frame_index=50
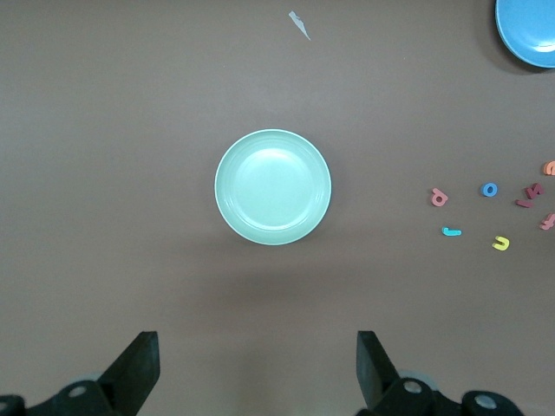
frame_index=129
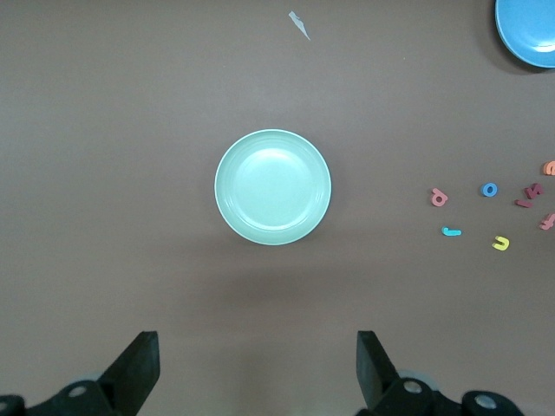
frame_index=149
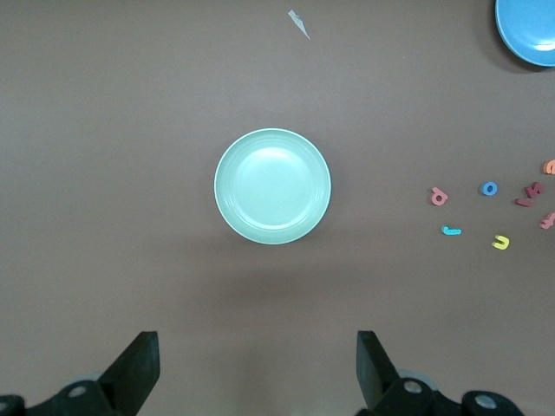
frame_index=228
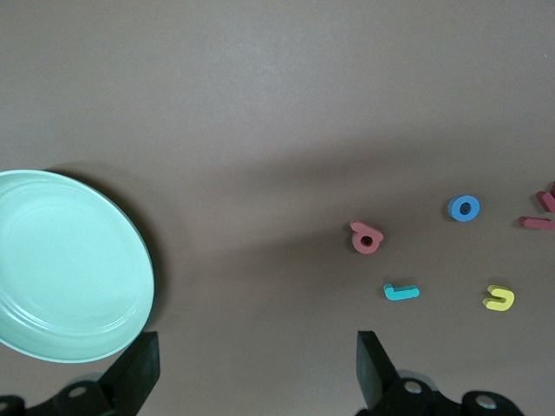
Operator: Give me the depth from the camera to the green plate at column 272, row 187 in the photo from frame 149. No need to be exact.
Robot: 0.59 metres
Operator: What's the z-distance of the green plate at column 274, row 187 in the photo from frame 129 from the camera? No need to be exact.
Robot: 0.59 metres
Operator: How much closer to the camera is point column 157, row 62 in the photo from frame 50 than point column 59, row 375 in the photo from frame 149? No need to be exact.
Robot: 0.09 metres
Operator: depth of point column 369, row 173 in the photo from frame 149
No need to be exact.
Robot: 0.59 metres
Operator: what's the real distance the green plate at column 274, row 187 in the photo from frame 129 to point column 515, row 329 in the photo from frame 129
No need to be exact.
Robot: 0.54 metres
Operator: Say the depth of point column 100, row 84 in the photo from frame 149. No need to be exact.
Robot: 0.57 metres
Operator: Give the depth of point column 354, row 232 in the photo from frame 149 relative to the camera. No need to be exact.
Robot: 0.61 metres
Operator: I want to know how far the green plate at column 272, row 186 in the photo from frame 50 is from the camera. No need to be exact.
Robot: 0.59 metres
